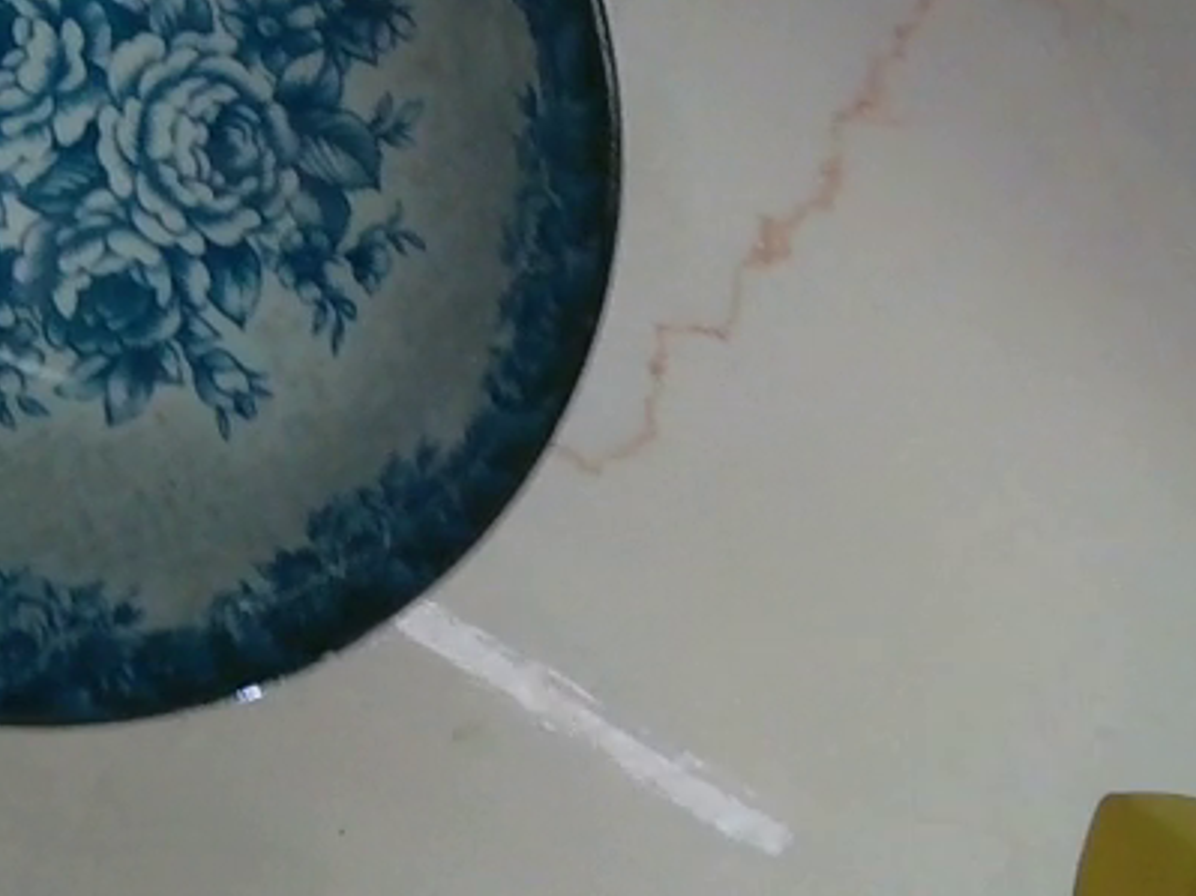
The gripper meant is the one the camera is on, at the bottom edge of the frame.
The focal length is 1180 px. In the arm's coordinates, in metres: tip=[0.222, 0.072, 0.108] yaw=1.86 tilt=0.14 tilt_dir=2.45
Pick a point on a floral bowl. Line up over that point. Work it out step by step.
Floral bowl: at (52, 184)
Where the gripper would land: (446, 435)
Gap right in the picture ≈ -0.049 m
Gap up in the picture ≈ 0.041 m
Picture right, in the arm's axes = (cos(yaw), sin(yaw)) = (cos(1.86), sin(1.86)) = (-0.285, 0.958)
Picture up, in the arm's axes = (-sin(yaw), cos(yaw)) = (-0.958, -0.285)
Move = gap right × picture right + gap up × picture up = -0.049 × (-0.285, 0.958) + 0.041 × (-0.958, -0.285) = (-0.025, -0.059) m
New position = tip + move = (0.222, 0.072) + (-0.025, -0.059) = (0.197, 0.013) m
Distance to move = √((-0.025)² + (-0.059)²) = 0.064 m
Already lined up (within 0.02 m)? 0.064 ≥ 0.02, so no
